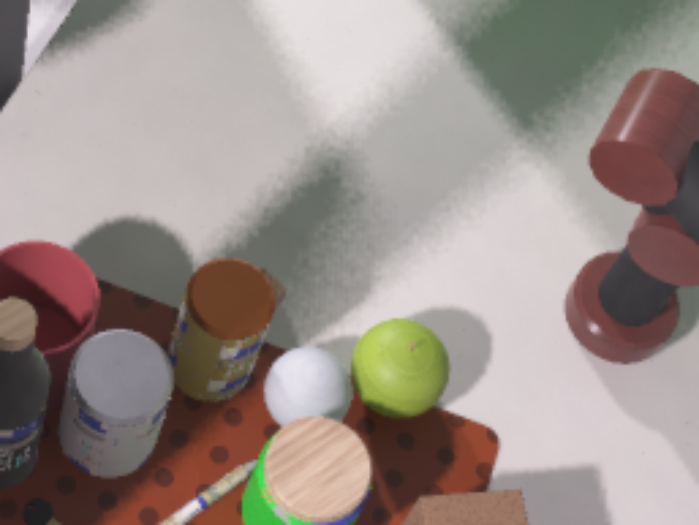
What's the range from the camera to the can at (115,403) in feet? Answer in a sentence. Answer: The depth is 4 ft.
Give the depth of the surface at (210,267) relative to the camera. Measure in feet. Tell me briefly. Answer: 5 ft or so.
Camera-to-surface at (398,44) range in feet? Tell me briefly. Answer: 5 ft.
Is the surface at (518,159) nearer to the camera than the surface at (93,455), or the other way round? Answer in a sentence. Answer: The surface at (93,455) is the nearer one.
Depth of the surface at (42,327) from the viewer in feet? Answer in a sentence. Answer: I'd estimate 5 ft.
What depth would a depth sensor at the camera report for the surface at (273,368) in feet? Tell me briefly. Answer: Roughly 5 ft from the viewpoint.
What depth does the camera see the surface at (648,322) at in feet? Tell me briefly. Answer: Roughly 5 ft from the viewpoint.
